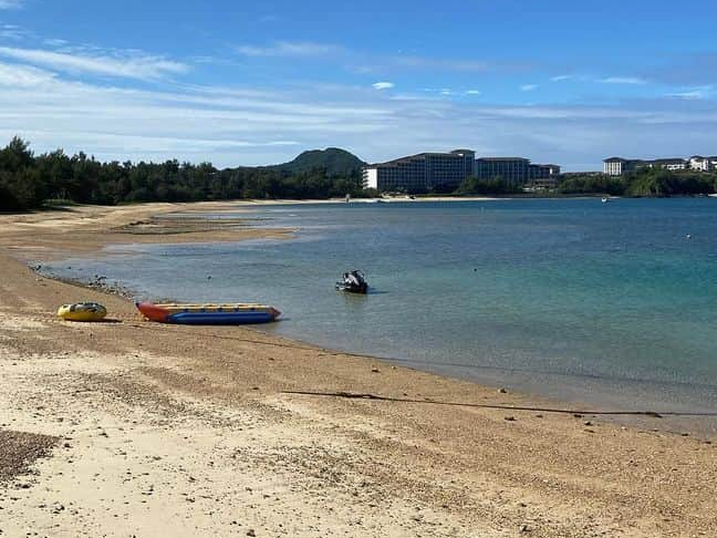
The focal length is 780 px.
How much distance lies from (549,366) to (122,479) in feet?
39.0

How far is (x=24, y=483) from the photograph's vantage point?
25.8 feet

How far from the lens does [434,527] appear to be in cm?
781

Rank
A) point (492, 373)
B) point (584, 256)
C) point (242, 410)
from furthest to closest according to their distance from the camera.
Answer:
point (584, 256)
point (492, 373)
point (242, 410)

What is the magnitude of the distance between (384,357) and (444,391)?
12.7 ft

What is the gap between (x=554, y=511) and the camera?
8616 millimetres

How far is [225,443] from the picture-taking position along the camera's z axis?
10.1m

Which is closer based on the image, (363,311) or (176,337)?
(176,337)

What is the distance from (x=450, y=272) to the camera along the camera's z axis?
125 ft

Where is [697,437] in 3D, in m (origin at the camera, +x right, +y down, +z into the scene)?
(5.21, 2.60, 12.79)

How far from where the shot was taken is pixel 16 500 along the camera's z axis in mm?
7371

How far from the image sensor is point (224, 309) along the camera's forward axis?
910 inches

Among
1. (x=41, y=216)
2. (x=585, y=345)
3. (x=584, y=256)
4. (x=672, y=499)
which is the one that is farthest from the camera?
(x=41, y=216)

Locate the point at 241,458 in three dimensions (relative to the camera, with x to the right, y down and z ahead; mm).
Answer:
(-1434, 2308, 9475)

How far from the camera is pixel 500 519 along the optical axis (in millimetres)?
8223

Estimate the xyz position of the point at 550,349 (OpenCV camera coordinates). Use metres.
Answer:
(4.75, 1.99, 20.16)

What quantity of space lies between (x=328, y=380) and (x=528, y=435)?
14.7 feet

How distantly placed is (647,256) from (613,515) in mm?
43021

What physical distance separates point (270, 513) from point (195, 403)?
15.3ft

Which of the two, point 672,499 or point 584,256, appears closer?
point 672,499

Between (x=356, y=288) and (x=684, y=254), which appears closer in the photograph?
(x=356, y=288)

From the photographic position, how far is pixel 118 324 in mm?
20541

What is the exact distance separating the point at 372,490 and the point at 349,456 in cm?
130
